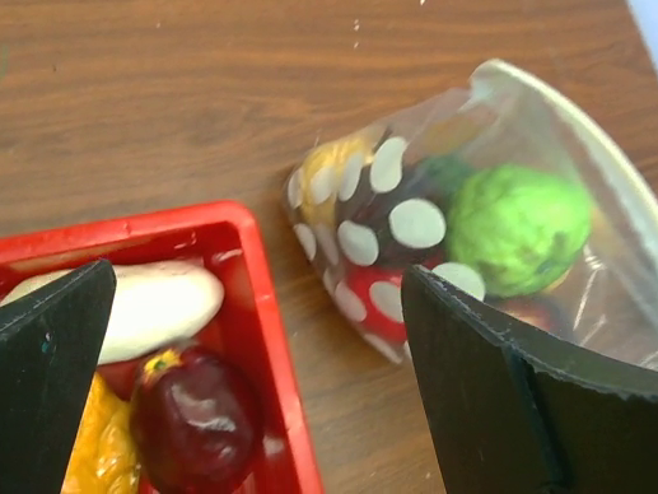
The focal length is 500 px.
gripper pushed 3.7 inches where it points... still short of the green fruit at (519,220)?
Nope

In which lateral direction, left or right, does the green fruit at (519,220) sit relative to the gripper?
Right

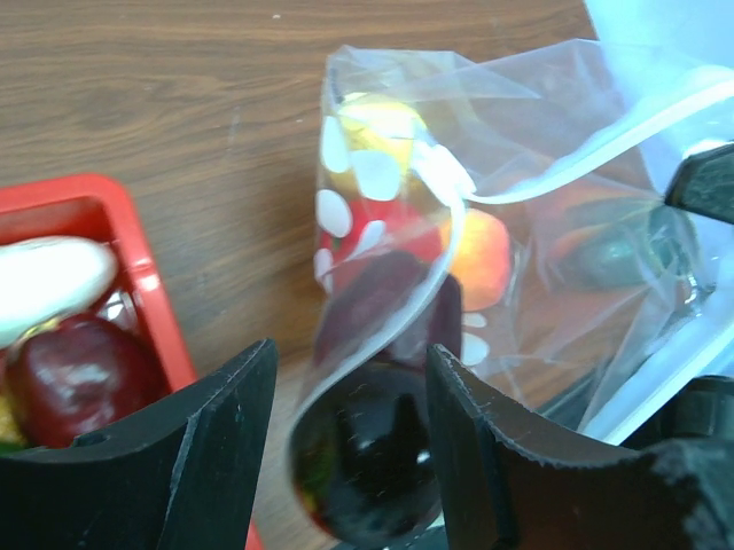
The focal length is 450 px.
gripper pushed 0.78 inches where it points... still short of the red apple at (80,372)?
Yep

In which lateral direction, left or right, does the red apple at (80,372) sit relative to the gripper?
Left

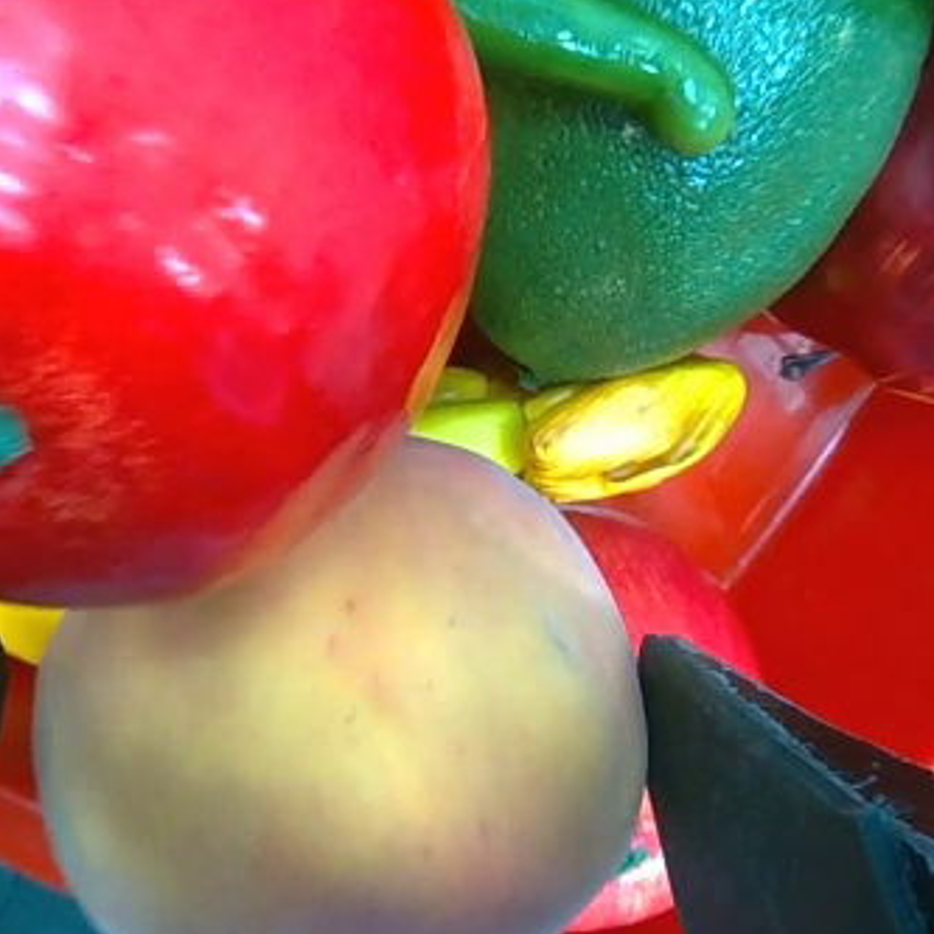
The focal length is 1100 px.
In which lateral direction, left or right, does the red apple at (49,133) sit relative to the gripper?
Left

